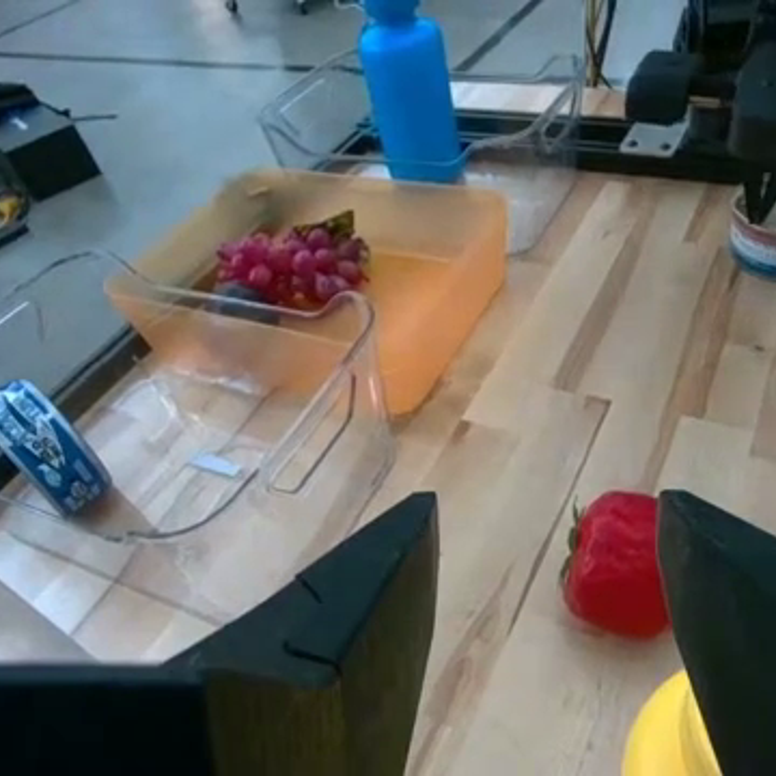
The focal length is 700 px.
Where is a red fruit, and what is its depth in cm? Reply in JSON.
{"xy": [615, 593], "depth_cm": 30.7}
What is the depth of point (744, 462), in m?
0.401
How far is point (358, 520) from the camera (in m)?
0.409
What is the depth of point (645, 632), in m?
0.316
